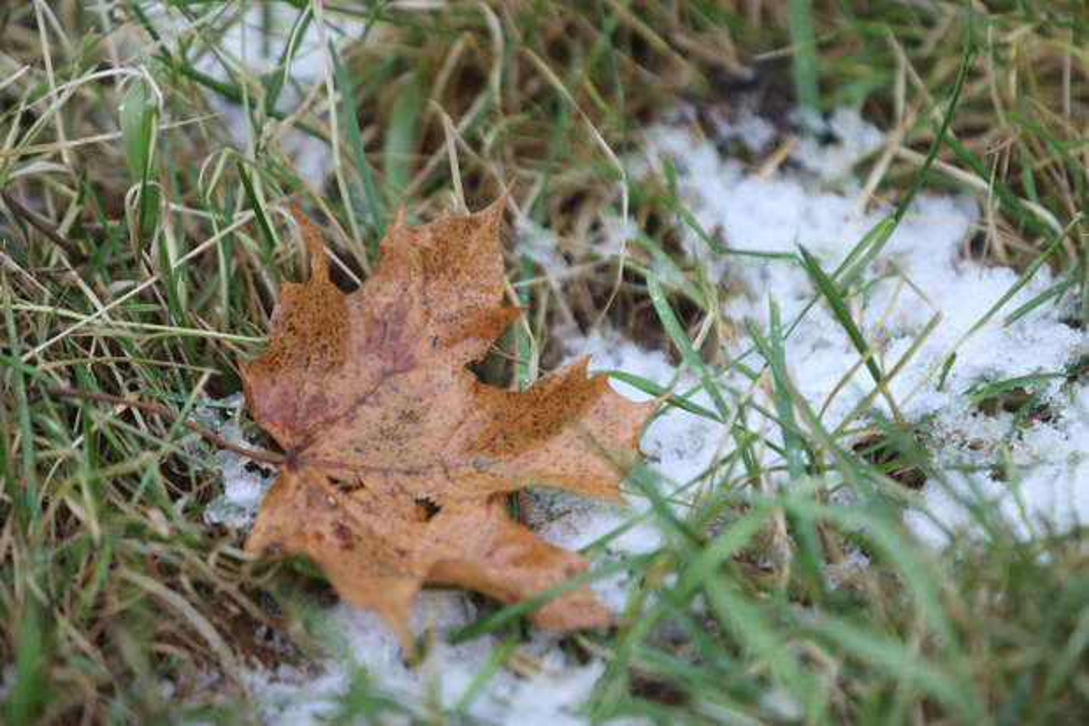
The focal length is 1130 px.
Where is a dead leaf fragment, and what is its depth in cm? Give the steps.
Pixel: (424, 429)
Opposite edges: (297, 215), (540, 626)
Apparent span = sqrt((540 - 297)^2 + (626 - 215)^2) = 477 px
Actual span ≈ 10.5 cm
Distance = focal length * actual span / apparent span = 1130 * 10.5 / 477 = 24.9 cm
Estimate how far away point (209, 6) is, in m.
0.32
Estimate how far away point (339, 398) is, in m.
0.25
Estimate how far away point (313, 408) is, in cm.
24.9
